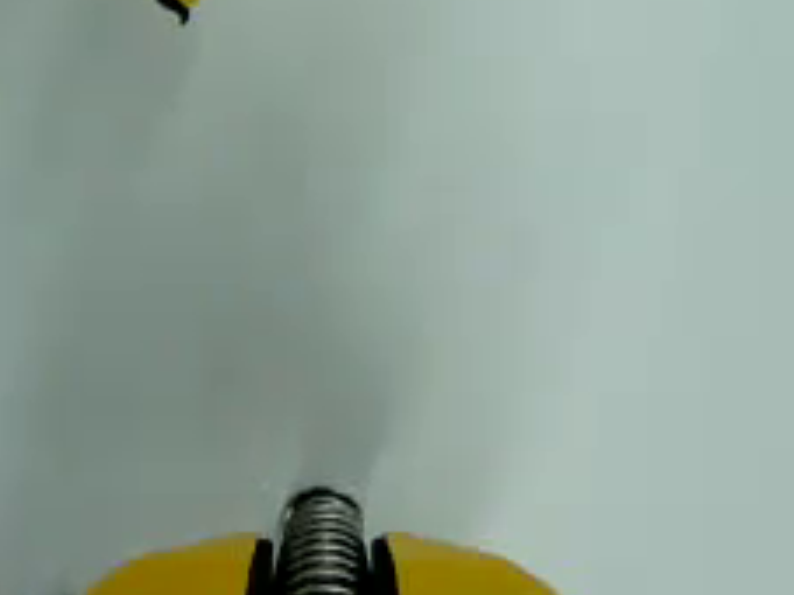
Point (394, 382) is 0.0 cm above the table.
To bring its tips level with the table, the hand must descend 3.1 cm.
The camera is 16.5 cm above the table.
